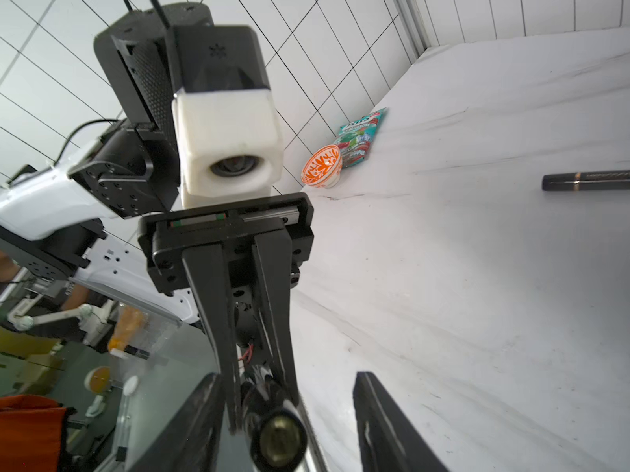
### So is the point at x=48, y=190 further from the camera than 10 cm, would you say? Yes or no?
yes

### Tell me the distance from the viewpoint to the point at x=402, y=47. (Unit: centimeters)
74.9

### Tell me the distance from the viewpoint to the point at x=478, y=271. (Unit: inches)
14.8

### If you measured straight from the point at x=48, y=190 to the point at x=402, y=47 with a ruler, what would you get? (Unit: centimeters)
83.8

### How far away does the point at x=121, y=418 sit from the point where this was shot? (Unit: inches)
28.3

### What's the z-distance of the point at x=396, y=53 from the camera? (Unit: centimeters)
74.9

